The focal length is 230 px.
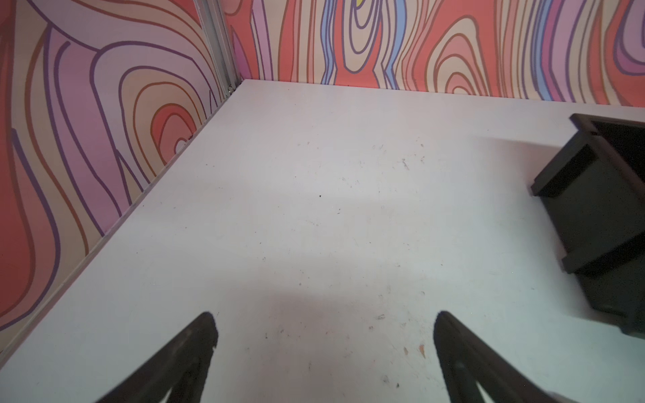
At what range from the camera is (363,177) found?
11.21 inches

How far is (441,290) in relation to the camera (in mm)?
196

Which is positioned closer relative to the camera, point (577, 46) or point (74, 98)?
point (74, 98)

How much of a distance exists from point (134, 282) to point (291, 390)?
0.164 m

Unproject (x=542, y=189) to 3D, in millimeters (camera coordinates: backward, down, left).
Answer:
(-248, -9, -240)

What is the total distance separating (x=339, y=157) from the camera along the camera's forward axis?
0.309 m

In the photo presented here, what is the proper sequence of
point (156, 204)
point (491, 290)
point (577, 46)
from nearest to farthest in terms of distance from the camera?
point (491, 290) → point (156, 204) → point (577, 46)

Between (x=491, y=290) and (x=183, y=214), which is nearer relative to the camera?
(x=491, y=290)

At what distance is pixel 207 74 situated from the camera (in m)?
0.451

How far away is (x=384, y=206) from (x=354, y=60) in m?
0.320

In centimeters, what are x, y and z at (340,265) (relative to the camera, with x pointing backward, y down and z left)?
(-21.1, 5.8, -1.5)

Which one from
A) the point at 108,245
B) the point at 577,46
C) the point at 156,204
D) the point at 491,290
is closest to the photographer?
the point at 491,290

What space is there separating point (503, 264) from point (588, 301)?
0.200ft

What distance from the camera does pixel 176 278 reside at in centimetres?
20.4

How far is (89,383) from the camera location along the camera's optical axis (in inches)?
6.17

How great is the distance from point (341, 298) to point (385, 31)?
429mm

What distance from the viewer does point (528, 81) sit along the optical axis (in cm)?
42.7

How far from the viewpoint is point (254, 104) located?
405mm

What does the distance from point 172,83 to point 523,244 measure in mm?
517

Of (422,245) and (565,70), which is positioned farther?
(565,70)

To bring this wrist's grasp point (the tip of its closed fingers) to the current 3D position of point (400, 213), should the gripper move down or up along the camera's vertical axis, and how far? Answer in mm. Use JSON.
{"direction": "up", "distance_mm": 35}

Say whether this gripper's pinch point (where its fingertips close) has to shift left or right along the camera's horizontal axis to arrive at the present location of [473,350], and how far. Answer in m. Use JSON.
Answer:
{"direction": "right", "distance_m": 0.048}

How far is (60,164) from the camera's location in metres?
0.237

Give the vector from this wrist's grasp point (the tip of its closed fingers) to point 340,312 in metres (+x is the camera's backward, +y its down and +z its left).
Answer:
(-0.091, 0.036, -0.014)

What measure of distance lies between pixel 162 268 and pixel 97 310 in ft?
0.170

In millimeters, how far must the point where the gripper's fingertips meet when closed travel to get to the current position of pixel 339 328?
96

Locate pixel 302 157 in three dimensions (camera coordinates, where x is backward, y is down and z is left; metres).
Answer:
(-0.310, -0.053, 0.030)
